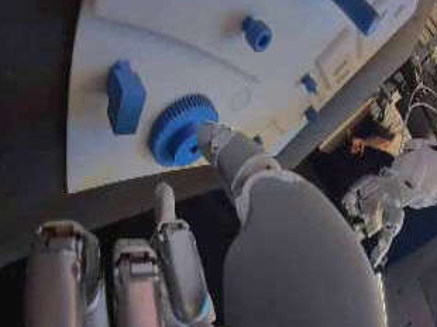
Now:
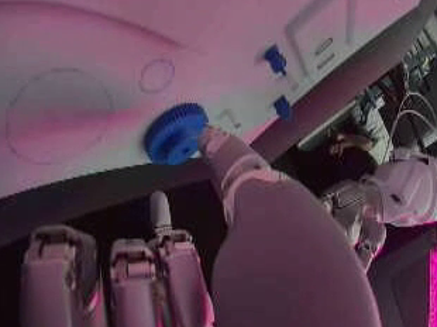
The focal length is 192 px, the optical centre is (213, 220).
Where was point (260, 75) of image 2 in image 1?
[296, 94]
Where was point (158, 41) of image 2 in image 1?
[246, 79]
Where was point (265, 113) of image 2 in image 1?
[298, 121]
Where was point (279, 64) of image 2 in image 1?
[311, 84]
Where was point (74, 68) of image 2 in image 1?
[201, 93]
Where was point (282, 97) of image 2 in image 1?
[310, 107]
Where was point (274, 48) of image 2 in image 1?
[307, 75]
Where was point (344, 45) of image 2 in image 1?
[356, 61]
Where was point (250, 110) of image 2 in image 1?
[287, 120]
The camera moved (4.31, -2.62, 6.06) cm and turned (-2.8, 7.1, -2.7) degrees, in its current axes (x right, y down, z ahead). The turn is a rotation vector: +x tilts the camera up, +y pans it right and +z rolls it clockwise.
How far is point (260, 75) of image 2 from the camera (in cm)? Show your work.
Same point in image 1: (296, 94)
Lens distortion: too large to triangulate
Estimated depth ≈ 16.2 cm
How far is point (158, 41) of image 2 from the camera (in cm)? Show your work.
Same point in image 1: (246, 79)
Lens distortion: too large to triangulate
Estimated depth ≈ 8.1 cm
